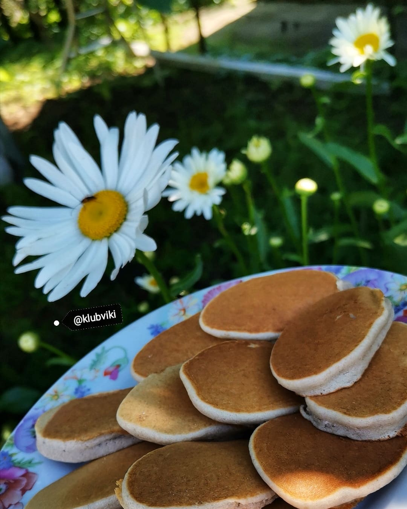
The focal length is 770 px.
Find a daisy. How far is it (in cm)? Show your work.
Position in the image: (91, 206)
Edges: (35, 285), (155, 123)
Apparent size = sqrt((155 - 35)^2 + (285 - 123)^2) = 202 px
Actual size ≈ 10.0 cm
Distance = focal length * actual size / apparent size = 770 * 10.0 / 202 = 38.1 cm
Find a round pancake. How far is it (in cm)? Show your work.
Position in the image: (264, 304)
Edges: (201, 327), (337, 278)
Apparent size = sqrt((337 - 201)^2 + (327 - 278)^2) = 145 px
Actual size ≈ 7.1 cm
Distance = focal length * actual size / apparent size = 770 * 7.1 / 145 = 37.7 cm
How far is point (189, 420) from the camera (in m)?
0.343
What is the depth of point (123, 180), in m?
0.391
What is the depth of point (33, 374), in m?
0.530
